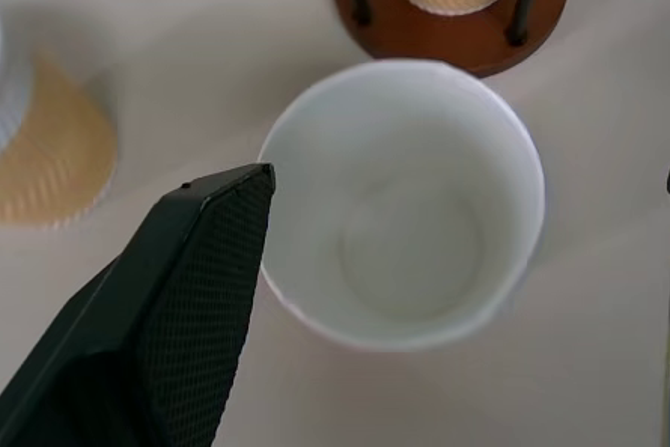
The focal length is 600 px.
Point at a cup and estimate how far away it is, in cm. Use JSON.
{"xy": [408, 211], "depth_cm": 23.3}
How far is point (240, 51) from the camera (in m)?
0.27
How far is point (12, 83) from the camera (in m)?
0.17
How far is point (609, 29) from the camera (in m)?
0.26
